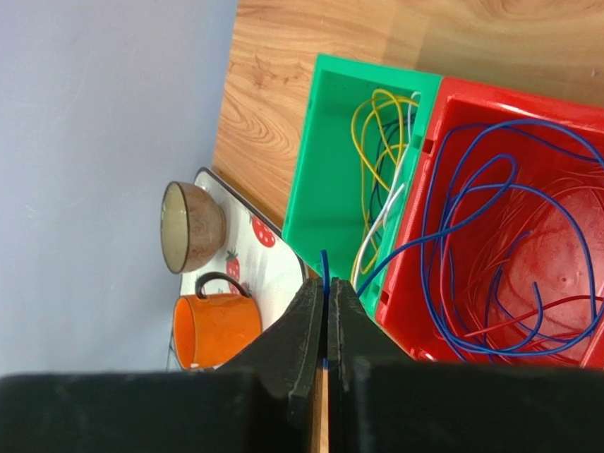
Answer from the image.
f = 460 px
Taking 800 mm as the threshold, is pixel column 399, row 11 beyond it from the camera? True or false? false
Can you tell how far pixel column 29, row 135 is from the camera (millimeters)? 631
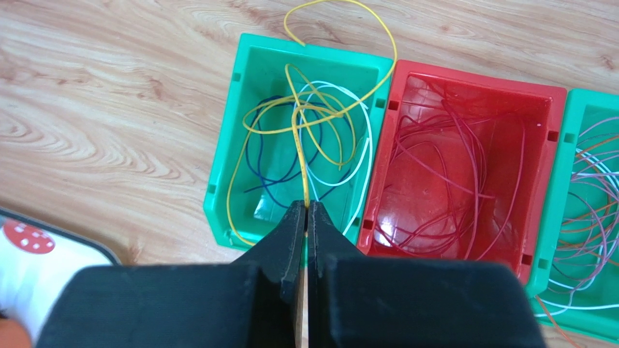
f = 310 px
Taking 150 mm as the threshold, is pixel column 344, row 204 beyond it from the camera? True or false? true
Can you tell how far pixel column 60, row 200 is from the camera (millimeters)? 342
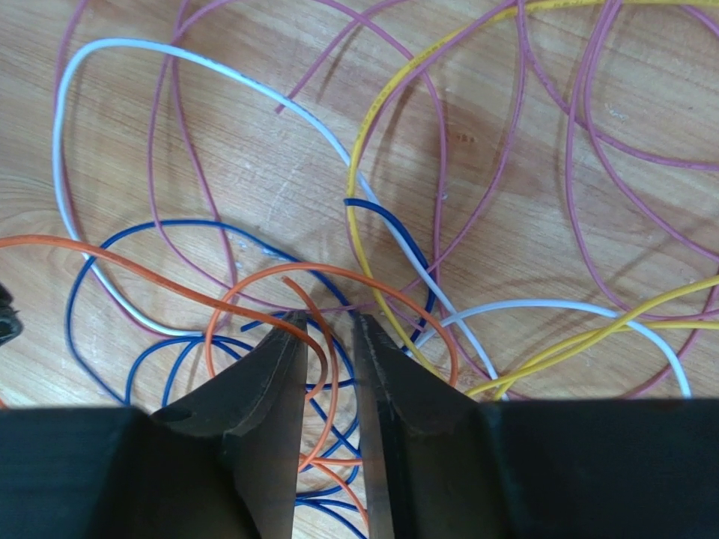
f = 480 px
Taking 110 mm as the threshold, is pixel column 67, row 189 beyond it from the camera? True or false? true
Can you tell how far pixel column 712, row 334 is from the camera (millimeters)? 135
